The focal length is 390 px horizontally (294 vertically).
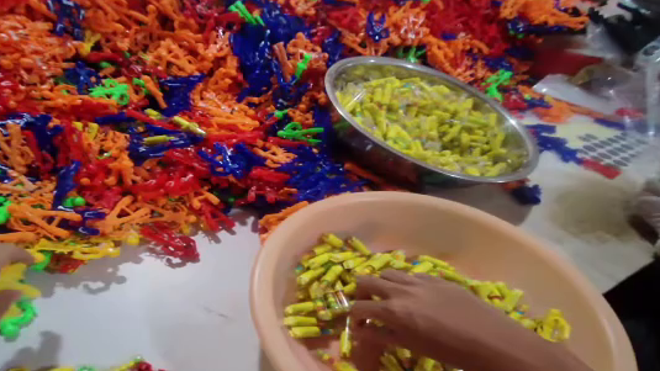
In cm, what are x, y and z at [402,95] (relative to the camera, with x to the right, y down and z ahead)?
(12.0, -20.6, 73.8)

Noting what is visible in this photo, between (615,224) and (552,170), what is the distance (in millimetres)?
182

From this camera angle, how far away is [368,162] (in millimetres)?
636

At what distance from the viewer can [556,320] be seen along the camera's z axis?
1.385ft

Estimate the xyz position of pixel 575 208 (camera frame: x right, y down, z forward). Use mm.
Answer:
(443, 61, 783)

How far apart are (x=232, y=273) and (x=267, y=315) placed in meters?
0.166

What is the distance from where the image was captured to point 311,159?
23.82 inches

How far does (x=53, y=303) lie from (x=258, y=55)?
591 mm

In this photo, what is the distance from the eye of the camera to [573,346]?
39.5 cm

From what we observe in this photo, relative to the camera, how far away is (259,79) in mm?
690

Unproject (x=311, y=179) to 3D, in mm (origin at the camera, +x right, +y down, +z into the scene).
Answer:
(-29, -10, 558)

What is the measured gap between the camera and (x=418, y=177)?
0.645 m

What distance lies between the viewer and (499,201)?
724mm

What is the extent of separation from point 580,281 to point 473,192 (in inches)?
11.73

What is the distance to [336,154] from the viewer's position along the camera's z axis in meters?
0.641

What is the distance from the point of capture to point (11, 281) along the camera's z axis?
0.280 meters

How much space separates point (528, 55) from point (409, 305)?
1.175 metres
